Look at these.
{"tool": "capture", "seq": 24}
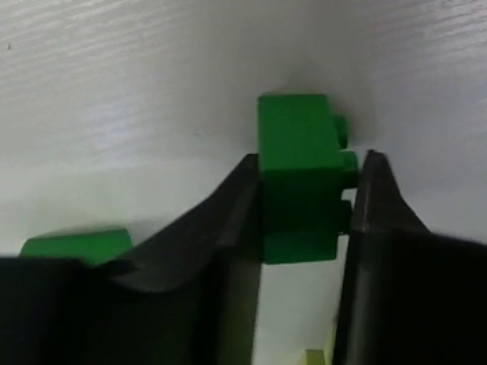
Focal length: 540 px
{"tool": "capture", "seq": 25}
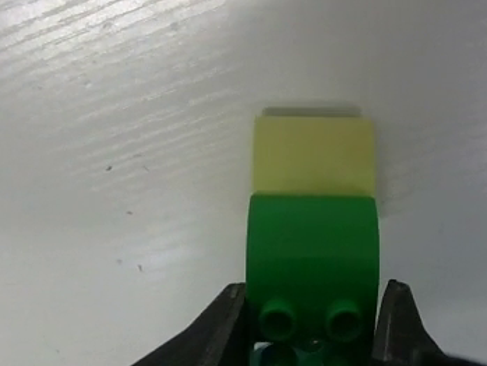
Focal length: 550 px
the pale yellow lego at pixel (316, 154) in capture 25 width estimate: 22 mm
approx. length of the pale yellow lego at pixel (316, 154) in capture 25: 32 mm
